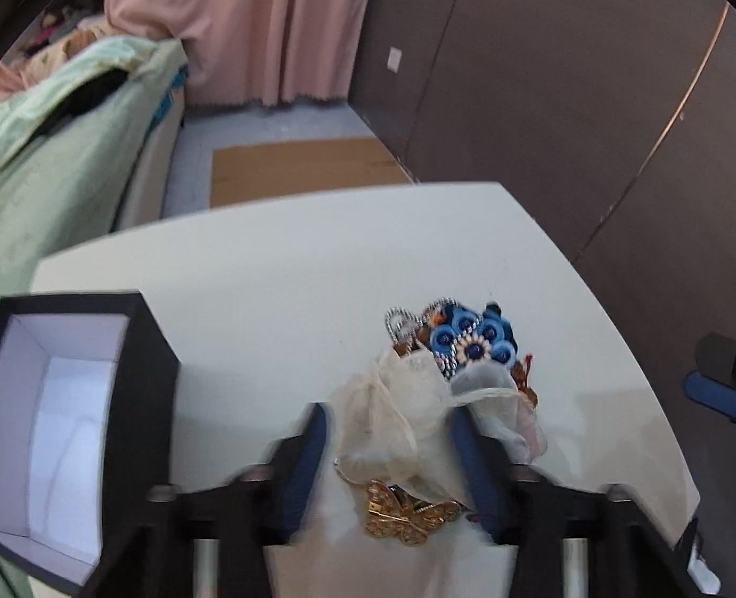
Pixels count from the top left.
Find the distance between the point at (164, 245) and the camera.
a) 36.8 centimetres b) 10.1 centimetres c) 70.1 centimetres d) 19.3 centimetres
d
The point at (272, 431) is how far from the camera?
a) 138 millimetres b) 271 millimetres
a
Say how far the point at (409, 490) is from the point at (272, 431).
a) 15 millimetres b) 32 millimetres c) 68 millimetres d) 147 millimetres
c
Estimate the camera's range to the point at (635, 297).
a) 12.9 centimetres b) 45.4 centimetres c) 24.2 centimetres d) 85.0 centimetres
b
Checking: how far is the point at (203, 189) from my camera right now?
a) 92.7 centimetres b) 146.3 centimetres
a
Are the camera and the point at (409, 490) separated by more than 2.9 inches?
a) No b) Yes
b
